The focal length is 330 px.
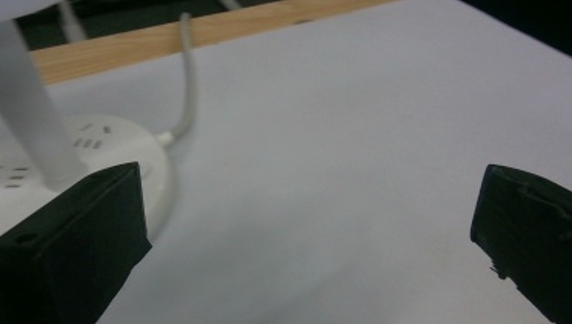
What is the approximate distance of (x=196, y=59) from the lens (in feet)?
1.11

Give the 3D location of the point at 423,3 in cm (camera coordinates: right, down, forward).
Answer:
(20.4, -23.6, 50.0)

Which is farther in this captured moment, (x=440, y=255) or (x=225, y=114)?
(x=225, y=114)

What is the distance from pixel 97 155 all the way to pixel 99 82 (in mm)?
124

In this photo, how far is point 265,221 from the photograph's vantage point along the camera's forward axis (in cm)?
22.8

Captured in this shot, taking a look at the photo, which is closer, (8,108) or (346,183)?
(8,108)

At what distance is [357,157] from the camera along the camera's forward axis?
279 mm

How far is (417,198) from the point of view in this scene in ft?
0.85

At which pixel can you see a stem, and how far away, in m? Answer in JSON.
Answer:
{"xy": [19, 94], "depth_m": 0.144}

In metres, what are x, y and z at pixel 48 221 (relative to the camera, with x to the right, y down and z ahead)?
(-0.045, 0.011, 0.061)

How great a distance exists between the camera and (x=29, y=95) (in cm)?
14.8

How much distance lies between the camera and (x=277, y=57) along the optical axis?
36.0 cm

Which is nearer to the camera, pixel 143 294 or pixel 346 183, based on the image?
pixel 143 294

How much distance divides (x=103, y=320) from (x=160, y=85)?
20.4cm

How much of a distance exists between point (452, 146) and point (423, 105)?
0.06m

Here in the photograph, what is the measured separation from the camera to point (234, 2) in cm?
164.2

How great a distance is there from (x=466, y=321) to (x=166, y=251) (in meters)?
0.19

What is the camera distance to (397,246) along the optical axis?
230 mm
